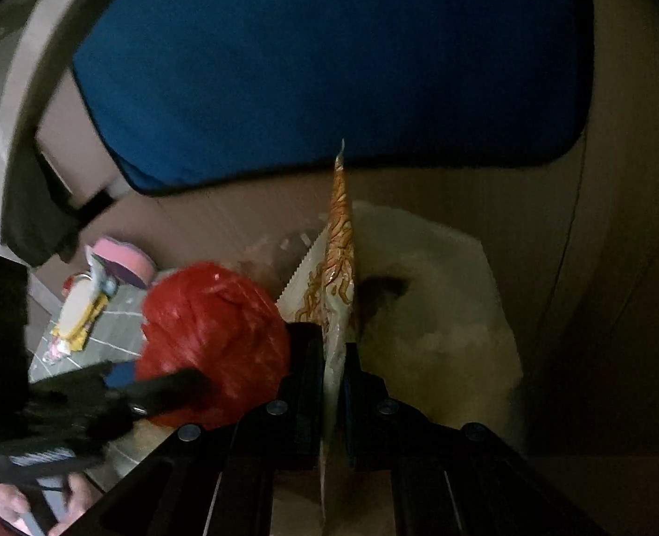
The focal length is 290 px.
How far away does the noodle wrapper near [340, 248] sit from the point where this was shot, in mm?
116 millimeters
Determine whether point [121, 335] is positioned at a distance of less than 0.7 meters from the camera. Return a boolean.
true
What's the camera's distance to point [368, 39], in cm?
11.4 centimeters
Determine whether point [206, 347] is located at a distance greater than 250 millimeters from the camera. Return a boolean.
false
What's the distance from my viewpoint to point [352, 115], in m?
0.153 meters
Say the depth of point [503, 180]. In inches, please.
6.4 inches
